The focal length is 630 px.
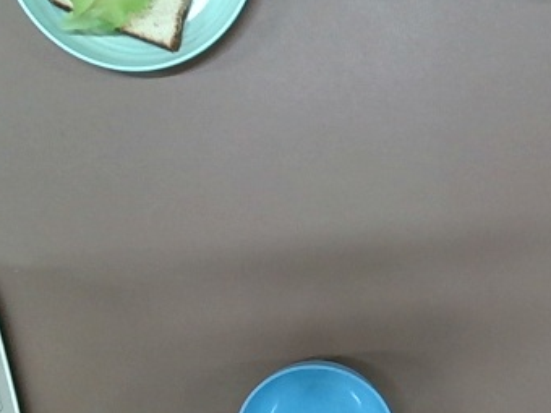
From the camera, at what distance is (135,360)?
582mm

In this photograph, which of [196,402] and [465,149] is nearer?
[465,149]

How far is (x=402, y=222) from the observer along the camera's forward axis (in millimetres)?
532

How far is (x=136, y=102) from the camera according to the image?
0.548 m

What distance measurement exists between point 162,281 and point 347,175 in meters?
0.187

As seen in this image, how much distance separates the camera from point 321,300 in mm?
551

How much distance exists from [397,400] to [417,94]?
0.273m

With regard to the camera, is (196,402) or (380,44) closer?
(380,44)

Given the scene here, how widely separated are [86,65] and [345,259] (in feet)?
0.889

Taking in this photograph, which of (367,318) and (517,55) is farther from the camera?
(367,318)

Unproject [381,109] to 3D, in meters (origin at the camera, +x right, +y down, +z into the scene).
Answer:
(0.089, -0.081, 0.521)

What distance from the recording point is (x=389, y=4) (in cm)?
50.8

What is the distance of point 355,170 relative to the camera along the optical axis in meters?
0.531

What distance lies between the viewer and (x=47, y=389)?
598 millimetres

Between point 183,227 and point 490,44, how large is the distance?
30.1 cm

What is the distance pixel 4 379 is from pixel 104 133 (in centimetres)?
23.4

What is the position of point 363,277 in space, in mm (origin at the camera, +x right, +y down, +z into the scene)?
(78, 62, 543)

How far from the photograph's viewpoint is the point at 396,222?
53.3 cm

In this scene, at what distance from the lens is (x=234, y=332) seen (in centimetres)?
56.6

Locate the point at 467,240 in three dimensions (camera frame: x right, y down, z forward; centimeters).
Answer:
(16.6, 2.9, 52.7)

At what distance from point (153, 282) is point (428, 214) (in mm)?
248
